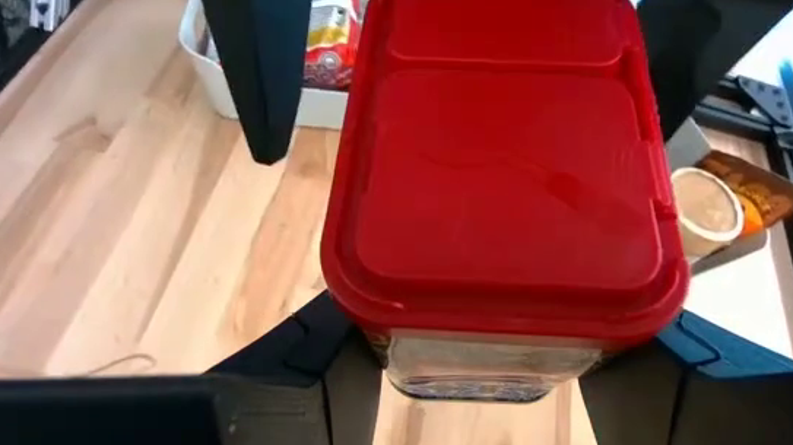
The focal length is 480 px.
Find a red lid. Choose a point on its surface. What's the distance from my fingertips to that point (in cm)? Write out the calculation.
Where the fingertips would meet: pixel (482, 279), depth ≈ 10.9 cm
Red lid: pixel (504, 158), depth ≈ 6.3 cm
Ahead = object depth - fingertip depth = 6.3 - 10.9 = -4.6 cm
Right of the fingertips ≈ -0.1 cm
Down from the fingertips ≈ -2.4 cm
Total distance = √(ahead² + right² + down²) = √((-4.6)² + (-0.1)² + (-2.4)²) = 5.2 cm
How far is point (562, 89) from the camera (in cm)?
6.9
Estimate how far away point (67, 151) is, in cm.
36.8
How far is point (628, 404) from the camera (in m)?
0.073
